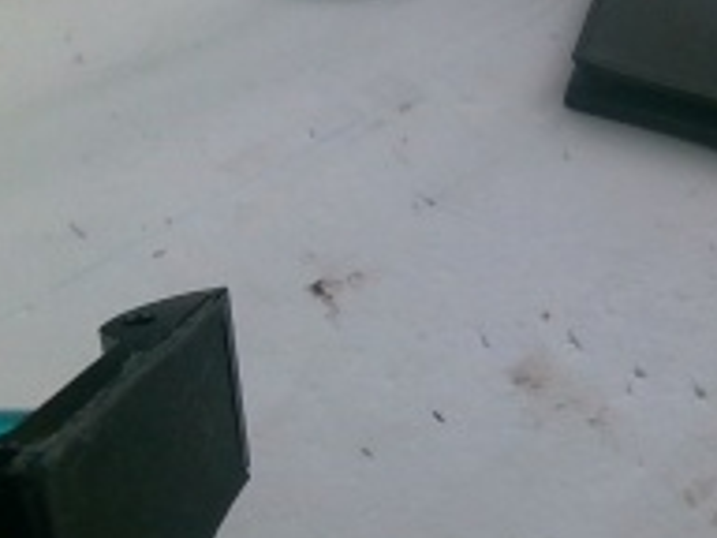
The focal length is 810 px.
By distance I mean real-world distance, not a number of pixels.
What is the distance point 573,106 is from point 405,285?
3.61 inches

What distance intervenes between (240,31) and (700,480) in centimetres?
19.0

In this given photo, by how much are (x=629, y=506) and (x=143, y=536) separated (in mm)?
102

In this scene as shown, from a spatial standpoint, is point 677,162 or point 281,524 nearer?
point 281,524

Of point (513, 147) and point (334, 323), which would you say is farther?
point (513, 147)

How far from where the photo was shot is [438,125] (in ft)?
0.769

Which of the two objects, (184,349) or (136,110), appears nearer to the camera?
(184,349)

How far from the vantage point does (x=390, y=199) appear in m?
0.211

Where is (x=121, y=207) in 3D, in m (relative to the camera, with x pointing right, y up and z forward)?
(-0.054, 0.014, 0.207)

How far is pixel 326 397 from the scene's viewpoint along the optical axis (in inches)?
6.61

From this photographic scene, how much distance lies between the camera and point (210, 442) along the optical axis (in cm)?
9.7

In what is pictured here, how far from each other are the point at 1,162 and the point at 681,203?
0.569 ft

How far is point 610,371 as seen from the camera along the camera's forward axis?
0.174m

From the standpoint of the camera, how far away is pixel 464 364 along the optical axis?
0.572 ft

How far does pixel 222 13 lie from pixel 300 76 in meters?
0.041

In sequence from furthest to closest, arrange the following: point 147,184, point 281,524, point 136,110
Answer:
point 136,110, point 147,184, point 281,524

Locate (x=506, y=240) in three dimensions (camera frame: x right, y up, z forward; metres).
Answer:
(0.037, 0.007, 0.202)

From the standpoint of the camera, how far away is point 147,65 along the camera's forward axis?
9.79 inches

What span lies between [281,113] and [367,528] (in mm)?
127

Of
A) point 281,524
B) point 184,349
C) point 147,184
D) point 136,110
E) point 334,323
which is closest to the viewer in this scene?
point 184,349

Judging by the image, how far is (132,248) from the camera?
19.7cm

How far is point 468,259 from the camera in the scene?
0.647 feet

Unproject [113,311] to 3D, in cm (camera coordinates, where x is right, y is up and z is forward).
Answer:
(-5.0, -0.9, 18.4)
